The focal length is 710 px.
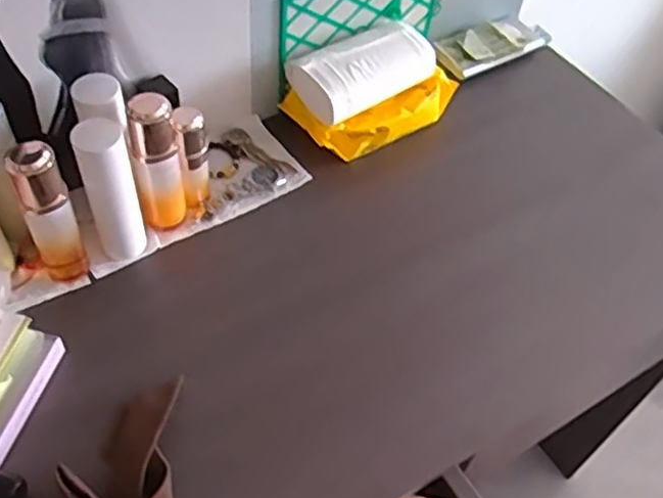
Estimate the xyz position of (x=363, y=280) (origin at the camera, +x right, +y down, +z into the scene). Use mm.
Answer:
(33, 33, 741)

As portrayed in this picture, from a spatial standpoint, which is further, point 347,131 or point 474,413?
point 347,131

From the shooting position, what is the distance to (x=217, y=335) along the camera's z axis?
69.8 cm

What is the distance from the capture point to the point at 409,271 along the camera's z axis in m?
0.753

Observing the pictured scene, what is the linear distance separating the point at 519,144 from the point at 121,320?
0.525 meters

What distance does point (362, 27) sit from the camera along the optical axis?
88.2cm

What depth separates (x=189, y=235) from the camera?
2.584 feet

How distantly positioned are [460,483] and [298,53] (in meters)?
0.511

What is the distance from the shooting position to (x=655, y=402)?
1698 millimetres

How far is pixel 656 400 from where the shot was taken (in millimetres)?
1706

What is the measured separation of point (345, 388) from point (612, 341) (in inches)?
11.16

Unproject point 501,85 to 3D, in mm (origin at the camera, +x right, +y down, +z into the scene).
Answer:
(228, -221, 964)

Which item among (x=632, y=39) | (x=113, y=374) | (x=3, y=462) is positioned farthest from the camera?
(x=632, y=39)

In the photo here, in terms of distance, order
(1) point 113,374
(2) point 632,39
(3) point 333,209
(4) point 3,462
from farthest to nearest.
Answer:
1. (2) point 632,39
2. (3) point 333,209
3. (1) point 113,374
4. (4) point 3,462

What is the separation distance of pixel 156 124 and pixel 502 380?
41.1 centimetres

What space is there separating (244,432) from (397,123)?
1.366 ft

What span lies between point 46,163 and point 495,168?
514mm

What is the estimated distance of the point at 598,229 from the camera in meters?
0.838

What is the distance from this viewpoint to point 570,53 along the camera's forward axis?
1514mm

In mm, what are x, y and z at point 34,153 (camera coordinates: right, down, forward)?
(-263, -84, 618)

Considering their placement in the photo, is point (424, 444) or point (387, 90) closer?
point (424, 444)

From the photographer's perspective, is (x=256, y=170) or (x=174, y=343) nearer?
(x=174, y=343)

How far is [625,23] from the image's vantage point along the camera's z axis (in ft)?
4.841
